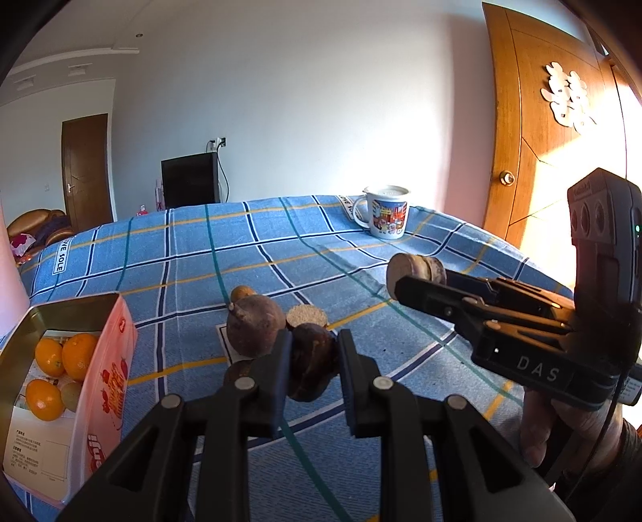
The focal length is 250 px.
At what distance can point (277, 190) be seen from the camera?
57.04 inches

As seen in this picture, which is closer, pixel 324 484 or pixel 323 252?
pixel 324 484

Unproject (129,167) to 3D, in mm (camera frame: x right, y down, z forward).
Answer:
(-2474, -1442, 2358)

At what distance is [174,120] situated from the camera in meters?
1.645

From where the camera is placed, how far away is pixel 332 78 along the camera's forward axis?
0.996m

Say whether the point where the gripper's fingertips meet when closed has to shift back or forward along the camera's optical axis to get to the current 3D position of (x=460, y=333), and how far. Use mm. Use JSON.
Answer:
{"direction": "back", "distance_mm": 26}

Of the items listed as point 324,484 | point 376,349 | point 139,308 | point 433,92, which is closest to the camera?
point 324,484

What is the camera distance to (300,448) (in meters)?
0.120

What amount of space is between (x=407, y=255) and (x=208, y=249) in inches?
12.68

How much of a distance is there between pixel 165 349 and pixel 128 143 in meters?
3.586

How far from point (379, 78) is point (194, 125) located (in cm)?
148.4

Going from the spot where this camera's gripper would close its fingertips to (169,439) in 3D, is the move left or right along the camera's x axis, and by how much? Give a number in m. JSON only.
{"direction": "left", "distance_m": 0.040}

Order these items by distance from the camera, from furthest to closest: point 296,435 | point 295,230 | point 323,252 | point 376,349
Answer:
point 295,230, point 323,252, point 376,349, point 296,435

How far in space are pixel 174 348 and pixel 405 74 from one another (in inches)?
52.47

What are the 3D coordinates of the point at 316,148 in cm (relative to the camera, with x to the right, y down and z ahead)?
(1.5, -69.2, 122.3)

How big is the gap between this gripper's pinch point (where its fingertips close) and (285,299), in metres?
0.141

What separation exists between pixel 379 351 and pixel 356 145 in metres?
1.179

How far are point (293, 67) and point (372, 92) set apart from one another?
1.712 feet

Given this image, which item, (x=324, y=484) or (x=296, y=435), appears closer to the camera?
(x=324, y=484)

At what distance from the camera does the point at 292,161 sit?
1320 mm

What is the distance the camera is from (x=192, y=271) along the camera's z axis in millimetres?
315

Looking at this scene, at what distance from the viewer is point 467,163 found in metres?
0.857

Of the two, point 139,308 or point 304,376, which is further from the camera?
point 139,308

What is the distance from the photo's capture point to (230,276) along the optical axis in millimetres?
308

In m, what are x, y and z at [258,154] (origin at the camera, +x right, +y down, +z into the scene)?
(-0.354, -0.766, 1.406)

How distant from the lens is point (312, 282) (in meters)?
0.302

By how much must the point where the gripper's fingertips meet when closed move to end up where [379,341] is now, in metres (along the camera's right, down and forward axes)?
(0.059, 0.025, 0.079)
